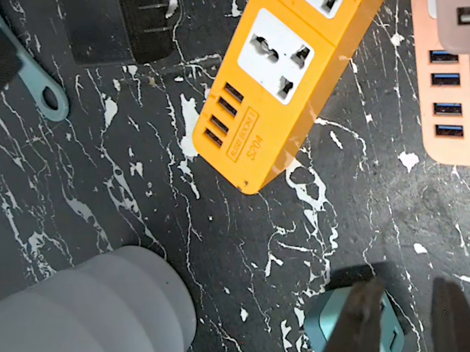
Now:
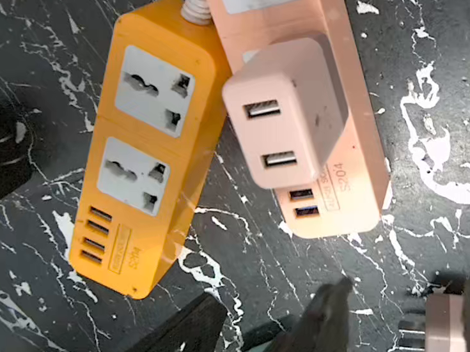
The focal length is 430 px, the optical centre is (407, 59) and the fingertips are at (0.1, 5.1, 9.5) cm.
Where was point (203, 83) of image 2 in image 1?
out of view
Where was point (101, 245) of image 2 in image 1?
[225, 127]
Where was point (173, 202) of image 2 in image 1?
[307, 93]
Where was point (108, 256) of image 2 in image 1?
[229, 140]
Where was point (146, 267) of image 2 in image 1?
[262, 160]
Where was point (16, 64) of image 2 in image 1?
out of view
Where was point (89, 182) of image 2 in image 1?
[230, 56]
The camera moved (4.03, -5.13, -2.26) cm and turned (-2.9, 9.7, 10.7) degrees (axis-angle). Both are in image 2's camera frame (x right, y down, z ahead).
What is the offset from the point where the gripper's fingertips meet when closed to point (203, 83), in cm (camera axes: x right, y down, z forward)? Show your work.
In image 1: out of view, so can't triangulate
Depth by eye ≈ 19.3 cm
Right of the camera = (x - centre x) × depth / focal length = (203 - 407) × 19.3 / 430 = -9.2 cm
Down from the camera = (y - centre y) × depth / focal length = (83 - 59) × 19.3 / 430 = 1.1 cm
From the fingertips = (right, down, depth) - fingertips = (-9.2, 1.1, 19.3) - (0.1, 5.1, 9.5) = (-9.3, -4.0, 9.8) cm
Between the fingers? no
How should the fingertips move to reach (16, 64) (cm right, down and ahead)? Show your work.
In image 1: out of view, so can't triangulate
Depth by eye ≈ 23.8 cm
Right of the camera = (x - centre x) × depth / focal length = (16 - 407) × 23.8 / 430 = -21.6 cm
Down from the camera = (y - centre y) × depth / focal length = (64 - 59) × 23.8 / 430 = 0.3 cm
From the fingertips = (right, down, depth) - fingertips = (-21.6, 0.3, 23.8) - (0.1, 5.1, 9.5) = (-21.7, -4.8, 14.3) cm
Between the fingers? no
